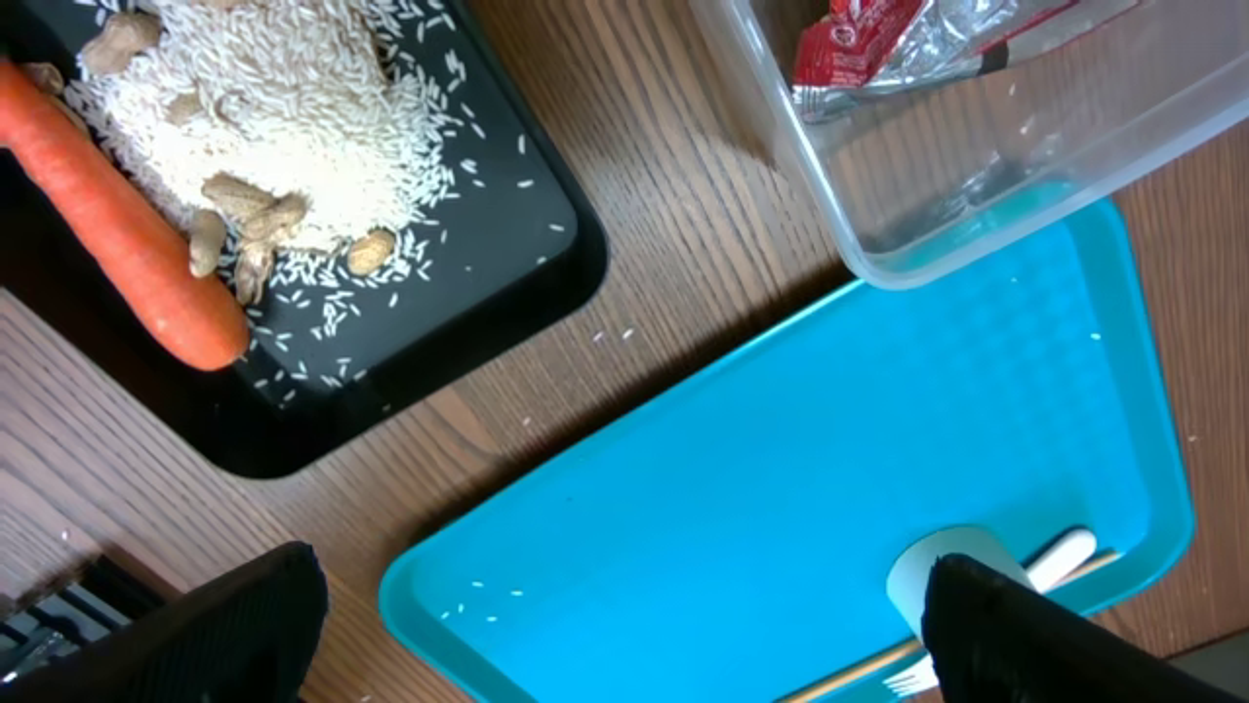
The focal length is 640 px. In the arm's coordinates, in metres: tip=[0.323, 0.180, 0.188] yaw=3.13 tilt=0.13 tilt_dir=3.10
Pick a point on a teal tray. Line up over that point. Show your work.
Teal tray: at (666, 573)
Going straight down, the gripper lands at: (568, 229)
Gap right in the picture ≈ 0.050 m
Gap up in the picture ≈ -0.203 m
Picture right, in the arm's axes = (cos(yaw), sin(yaw)) = (cos(3.13), sin(3.13)) = (-1.000, 0.012)
Picture up, in the arm's axes = (-sin(yaw), cos(yaw)) = (-0.012, -1.000)
Move = gap right × picture right + gap up × picture up = 0.050 × (-1.000, 0.012) + (-0.203) × (-0.012, -1.000) = (-0.048, 0.204) m
Target = tip + move = (0.323, 0.180) + (-0.048, 0.204) = (0.275, 0.384) m
Distance to move = √((-0.048)² + 0.204²) = 0.210 m
Lined up to begin with (within 0.02 m)? 0.210 ≥ 0.02, so no
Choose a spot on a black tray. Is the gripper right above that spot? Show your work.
Black tray: at (518, 270)
Going straight down, the gripper lands at: (568, 229)
Gap right in the picture ≈ -0.022 m
Gap up in the picture ≈ -0.018 m
Picture right, in the arm's axes = (cos(yaw), sin(yaw)) = (cos(3.13), sin(3.13)) = (-1.000, 0.012)
Picture up, in the arm's axes = (-sin(yaw), cos(yaw)) = (-0.012, -1.000)
Move = gap right × picture right + gap up × picture up = -0.022 × (-1.000, 0.012) + (-0.018) × (-0.012, -1.000) = (0.022, 0.018) m
Target = tip + move = (0.323, 0.180) + (0.022, 0.018) = (0.345, 0.198) m
Distance to move = √(0.022² + 0.018²) = 0.028 m
Lined up (within 0.02 m)? 0.028 ≥ 0.02, so no
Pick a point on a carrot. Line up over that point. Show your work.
Carrot: at (184, 305)
Going straight down, the gripper lands at: (568, 229)
Gap right in the picture ≈ -0.146 m
Gap up in the picture ≈ -0.019 m
Picture right, in the arm's axes = (cos(yaw), sin(yaw)) = (cos(3.13), sin(3.13)) = (-1.000, 0.012)
Picture up, in the arm's axes = (-sin(yaw), cos(yaw)) = (-0.012, -1.000)
Move = gap right × picture right + gap up × picture up = -0.146 × (-1.000, 0.012) + (-0.019) × (-0.012, -1.000) = (0.146, 0.017) m
Target = tip + move = (0.323, 0.180) + (0.146, 0.017) = (0.469, 0.197) m
Distance to move = √(0.146² + 0.017²) = 0.147 m
Lined up to begin with (within 0.02 m)? 0.147 ≥ 0.02, so no
